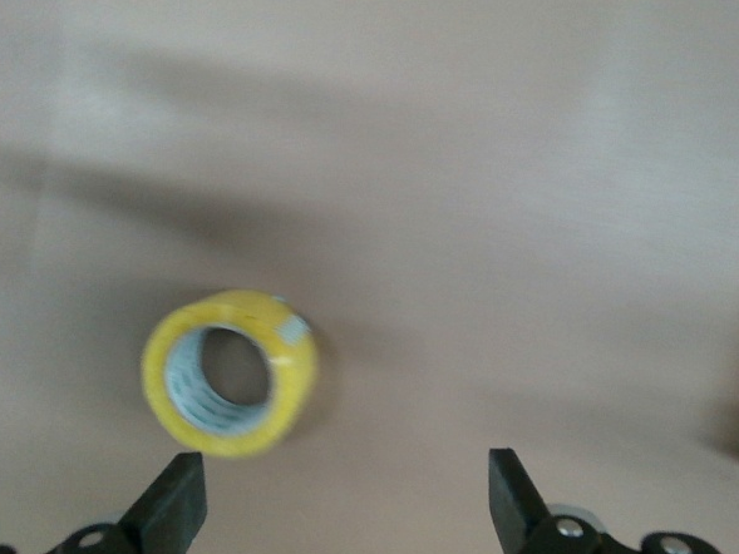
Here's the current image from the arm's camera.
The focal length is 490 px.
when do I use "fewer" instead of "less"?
Use "fewer" for things you can count, like fewer bolts, and "less" for things you can't, like less water.
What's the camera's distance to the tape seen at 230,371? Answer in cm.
37.5 centimetres
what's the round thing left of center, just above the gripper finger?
a roll of tape
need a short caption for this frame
A robot gripper hovers near a yellow roll of tape on a plain surface.
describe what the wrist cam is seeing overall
A roll of yellow tape with a pale blue inner core sits left of center on a plain greyish-beige surface. Two black gripper fingers poke in from the bottom edge, one on each side. The image is a bit blurry, with soft shadows and a dark brownish patch at the right edge.
